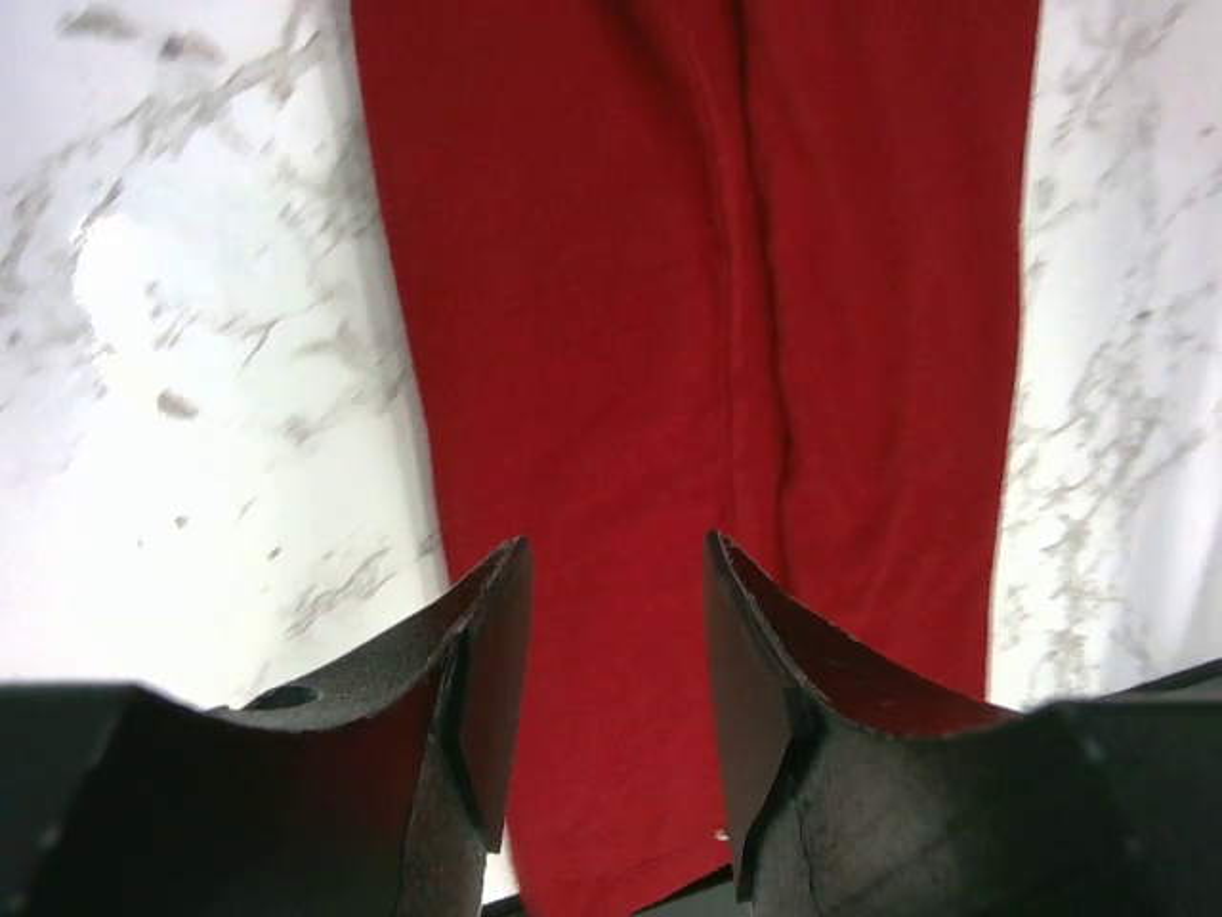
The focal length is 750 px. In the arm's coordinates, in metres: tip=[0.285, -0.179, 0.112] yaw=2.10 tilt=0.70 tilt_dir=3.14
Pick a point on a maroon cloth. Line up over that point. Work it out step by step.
Maroon cloth: pixel (690, 323)
Spot straight below the gripper: (493, 438)
Gap right in the picture ≈ 0.069 m
Gap up in the picture ≈ 0.033 m
Picture right, in the arm's axes = (cos(yaw), sin(yaw)) = (cos(2.10), sin(2.10)) = (-0.505, 0.863)
Picture up, in the arm's axes = (-sin(yaw), cos(yaw)) = (-0.863, -0.505)
Move = gap right × picture right + gap up × picture up = 0.069 × (-0.505, 0.863) + 0.033 × (-0.863, -0.505) = (-0.063, 0.043) m
Goal = tip + move = (0.285, -0.179) + (-0.063, 0.043) = (0.222, -0.136) m
Length of the move = √((-0.063)² + 0.043²) = 0.076 m
Lined up to begin with (within 0.02 m)? 0.076 ≥ 0.02, so no
